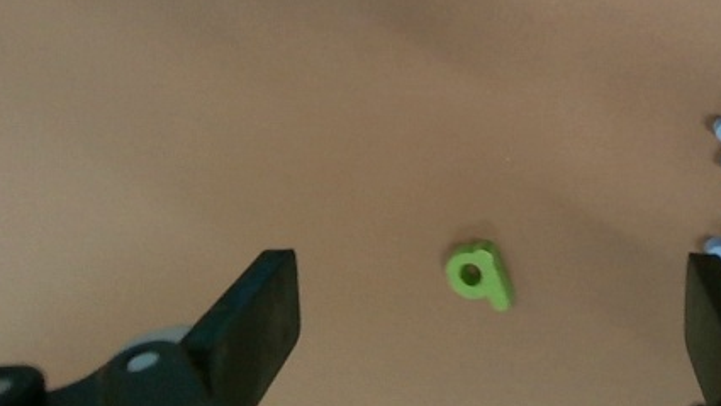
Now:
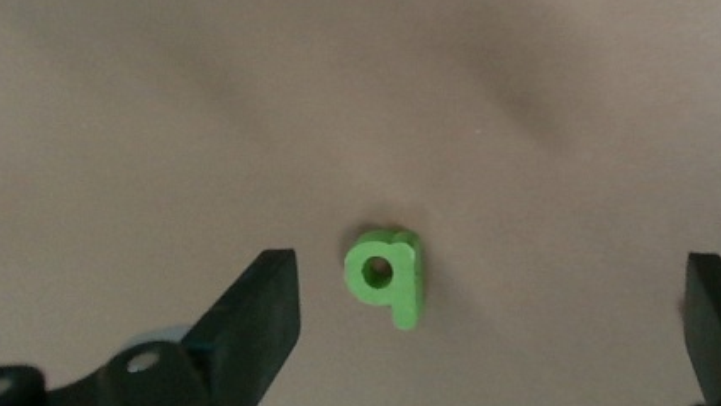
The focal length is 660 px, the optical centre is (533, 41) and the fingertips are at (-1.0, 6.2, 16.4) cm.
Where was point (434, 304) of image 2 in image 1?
[518, 288]
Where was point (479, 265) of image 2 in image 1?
[541, 253]
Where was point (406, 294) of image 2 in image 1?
[495, 286]
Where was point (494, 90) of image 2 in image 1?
[510, 125]
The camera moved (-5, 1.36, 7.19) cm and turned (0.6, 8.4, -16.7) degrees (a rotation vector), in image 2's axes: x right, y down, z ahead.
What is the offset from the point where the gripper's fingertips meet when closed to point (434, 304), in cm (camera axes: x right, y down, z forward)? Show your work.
In image 1: (518, 288)
Lens distortion: small
Without the rotation = (518, 288) rotated by (-0.6, -8.4, 16.7) degrees = (347, 272)
Parallax in x = 347 - 434 = -87 px
Pixels from centre = 347 - 533 = -186 px
Depth = (focal length * move right - pixels from centre * move ahead) / parallax = (660 * (-5) - (-186) * 7.19) / (-87) = (-3300 - (-1337.34)) / (-87) = -1962.66 / (-87) = 22.6 cm
Right of the camera = (x - centre x) * depth / focal length = (434 - 533) * 22.6 / 660 = -3.4 cm
Down from the camera = (y - centre y) * depth / focal length = (304 - 41) * 22.6 / 660 = 9.0 cm
Offset = (right, down, depth) - fingertips = (-3.4, 9.0, 22.6) - (-1.0, 6.2, 16.4) = (-2.4, 2.8, 6.2) cm
Would closing now pinch that exact spot? no
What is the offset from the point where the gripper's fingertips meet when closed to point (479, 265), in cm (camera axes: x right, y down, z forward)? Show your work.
In image 1: (541, 253)
Lens distortion: small
Without the rotation = (541, 253) rotated by (-0.6, -8.4, 16.7) degrees = (381, 243)
Parallax in x = 381 - 479 = -98 px
Pixels from centre = 381 - 533 = -152 px
Depth = (focal length * move right - pixels from centre * move ahead) / parallax = (660 * (-5) - (-152) * 7.19) / (-98) = (-3300 - (-1092.88)) / (-98) = -2207.12 / (-98) = 22.5 cm
Right of the camera = (x - centre x) * depth / focal length = (479 - 533) * 22.5 / 660 = -1.8 cm
Down from the camera = (y - centre y) * depth / focal length = (265 - 41) * 22.5 / 660 = 7.6 cm
Offset = (right, down, depth) - fingertips = (-1.8, 7.6, 22.5) - (-1.0, 6.2, 16.4) = (-0.8, 1.4, 6.1) cm
Would closing now pinch that exact spot? no
